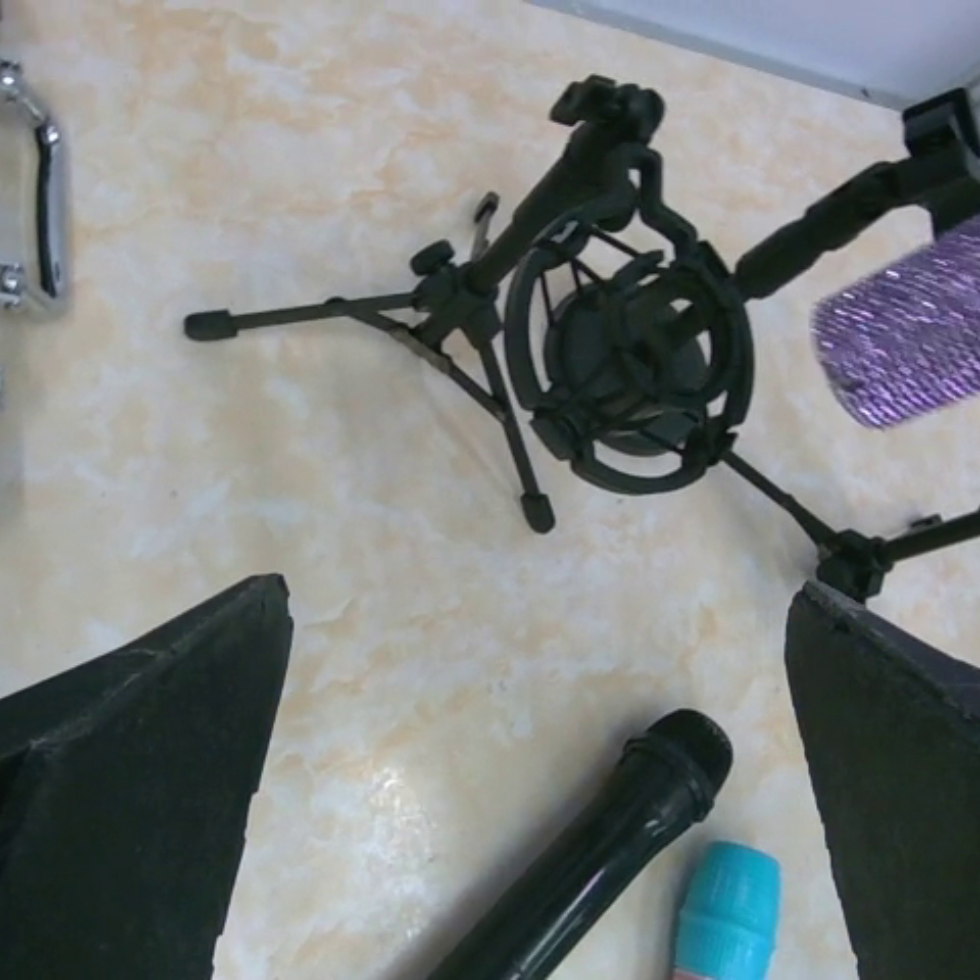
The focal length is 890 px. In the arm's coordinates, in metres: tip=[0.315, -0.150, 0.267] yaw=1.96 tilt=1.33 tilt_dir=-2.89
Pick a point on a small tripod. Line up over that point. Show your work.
Small tripod: at (613, 113)
Spot straight below the gripper: (220, 765)
Offset right in the image ≈ 0.061 m
Offset up in the image ≈ 0.193 m
Image right, in the arm's axes = (cos(yaw), sin(yaw)) = (cos(1.96), sin(1.96)) = (-0.379, 0.925)
Image up, in the arm's axes = (-sin(yaw), cos(yaw)) = (-0.925, -0.379)
Move = offset right × image right + offset up × image up = 0.061 × (-0.379, 0.925) + 0.193 × (-0.925, -0.379) = (-0.202, -0.017) m
New position = tip + move = (0.315, -0.150) + (-0.202, -0.017) = (0.113, -0.167) m
Distance to move = √((-0.202)² + (-0.017)²) = 0.203 m
Lined up before moving (within 0.02 m)? 0.203 ≥ 0.02, so no
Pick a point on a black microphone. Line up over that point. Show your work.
Black microphone: at (650, 805)
Spot straight below the gripper: (220, 765)
Offset right in the image ≈ 0.184 m
Offset up in the image ≈ -0.011 m
Image right, in the arm's axes = (cos(yaw), sin(yaw)) = (cos(1.96), sin(1.96)) = (-0.379, 0.925)
Image up, in the arm's axes = (-sin(yaw), cos(yaw)) = (-0.925, -0.379)
Move = offset right × image right + offset up × image up = 0.184 × (-0.379, 0.925) + (-0.011) × (-0.925, -0.379) = (-0.060, 0.174) m
New position = tip + move = (0.315, -0.150) + (-0.060, 0.174) = (0.255, 0.024) m
Distance to move = √((-0.060)² + 0.174²) = 0.184 m
Lined up before moving (within 0.02 m)? 0.184 ≥ 0.02, so no
